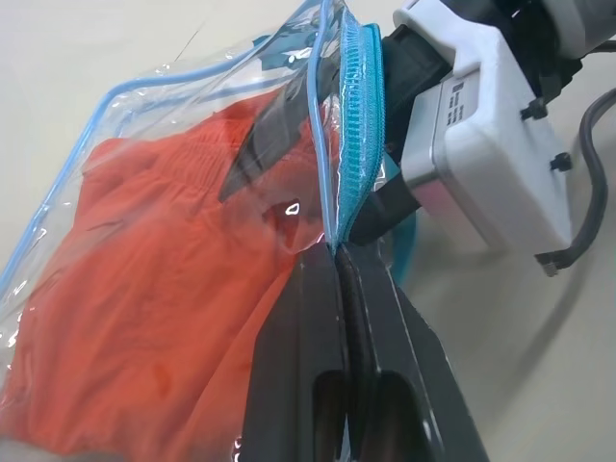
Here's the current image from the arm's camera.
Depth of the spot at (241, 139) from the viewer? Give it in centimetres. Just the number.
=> 17
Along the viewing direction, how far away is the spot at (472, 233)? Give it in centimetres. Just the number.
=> 12
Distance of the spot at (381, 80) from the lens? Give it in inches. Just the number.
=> 4
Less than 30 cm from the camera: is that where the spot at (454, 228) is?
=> Yes.
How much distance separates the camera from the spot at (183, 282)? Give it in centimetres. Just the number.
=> 16
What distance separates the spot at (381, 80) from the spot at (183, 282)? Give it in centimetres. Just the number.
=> 11
